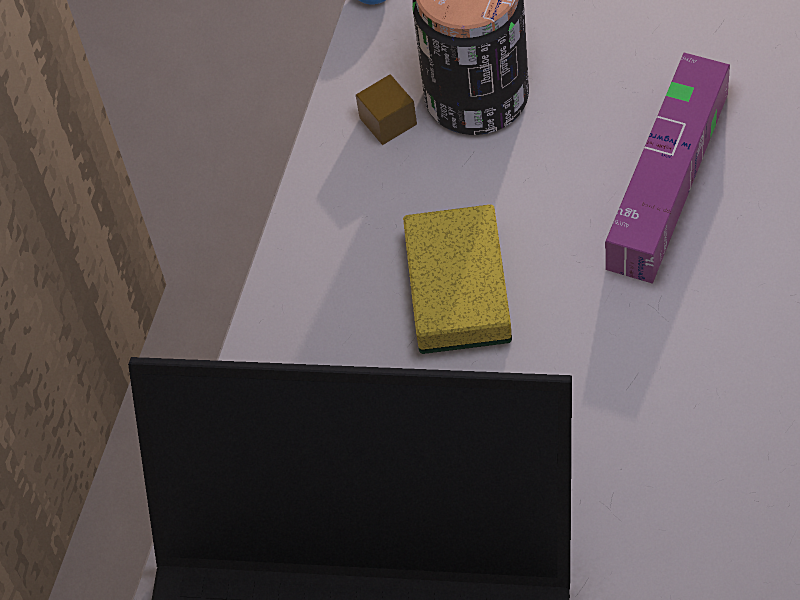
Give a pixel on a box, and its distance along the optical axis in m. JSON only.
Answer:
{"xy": [667, 168], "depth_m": 1.674}

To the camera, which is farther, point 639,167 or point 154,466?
point 639,167

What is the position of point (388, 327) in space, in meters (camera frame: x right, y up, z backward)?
(-0.009, -0.022, -1.672)

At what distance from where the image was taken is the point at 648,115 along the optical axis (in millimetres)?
1754

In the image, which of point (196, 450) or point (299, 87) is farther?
point (299, 87)

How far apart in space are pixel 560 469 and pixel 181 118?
1363mm

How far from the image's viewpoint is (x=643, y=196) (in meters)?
1.662

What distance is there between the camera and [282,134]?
2.702 meters

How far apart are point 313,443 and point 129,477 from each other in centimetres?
102.3

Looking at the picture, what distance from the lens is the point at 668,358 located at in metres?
1.636

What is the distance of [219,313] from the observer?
101.34 inches

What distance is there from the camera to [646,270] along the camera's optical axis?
165.7cm

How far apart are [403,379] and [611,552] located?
0.232 m

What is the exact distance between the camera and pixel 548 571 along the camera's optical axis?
1.526m

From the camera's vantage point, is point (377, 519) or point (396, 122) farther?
point (396, 122)

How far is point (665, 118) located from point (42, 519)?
37.78 inches

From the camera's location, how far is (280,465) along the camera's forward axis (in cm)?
150.0

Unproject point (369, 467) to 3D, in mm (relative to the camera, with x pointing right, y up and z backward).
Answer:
(-21, -118, -1491)
